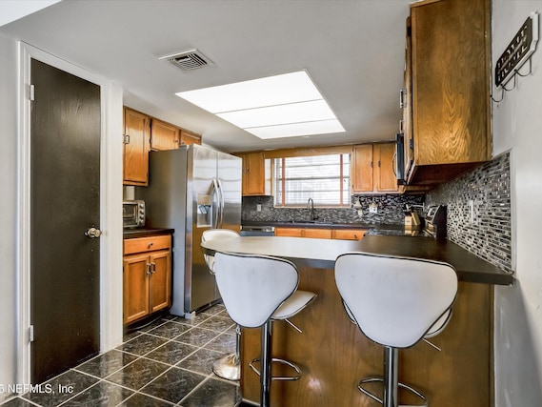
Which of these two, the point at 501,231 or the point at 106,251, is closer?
the point at 501,231

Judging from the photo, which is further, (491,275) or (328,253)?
(328,253)

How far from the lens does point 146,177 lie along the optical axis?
3.24 metres

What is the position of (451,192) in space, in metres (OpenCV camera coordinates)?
(1.36, -0.09, 2.24)

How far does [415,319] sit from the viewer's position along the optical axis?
1006 mm

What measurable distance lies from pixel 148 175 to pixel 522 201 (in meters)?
3.19

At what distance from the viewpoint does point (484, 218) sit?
1359 millimetres

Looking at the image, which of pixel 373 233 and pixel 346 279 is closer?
pixel 346 279

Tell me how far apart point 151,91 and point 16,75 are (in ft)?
2.97

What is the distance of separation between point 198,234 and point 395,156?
2.07 m

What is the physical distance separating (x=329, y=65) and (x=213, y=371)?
2224 millimetres

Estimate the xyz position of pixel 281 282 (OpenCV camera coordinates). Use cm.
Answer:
(4, 32, 119)

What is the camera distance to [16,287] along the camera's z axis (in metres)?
1.81

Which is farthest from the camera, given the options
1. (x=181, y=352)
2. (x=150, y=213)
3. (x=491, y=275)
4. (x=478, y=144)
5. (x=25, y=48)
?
(x=150, y=213)

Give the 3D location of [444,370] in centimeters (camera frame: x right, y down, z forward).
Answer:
(77, 74, 132)

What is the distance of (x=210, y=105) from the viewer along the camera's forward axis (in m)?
2.86

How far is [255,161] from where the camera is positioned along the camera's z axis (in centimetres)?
494

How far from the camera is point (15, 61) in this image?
1810 millimetres

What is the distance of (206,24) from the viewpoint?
160cm

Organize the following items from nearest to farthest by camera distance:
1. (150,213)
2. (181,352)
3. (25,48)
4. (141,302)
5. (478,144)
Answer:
(478,144), (25,48), (181,352), (141,302), (150,213)

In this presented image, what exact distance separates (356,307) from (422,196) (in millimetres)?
3878

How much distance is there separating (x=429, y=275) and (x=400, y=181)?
6.28 ft

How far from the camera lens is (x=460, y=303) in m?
1.29
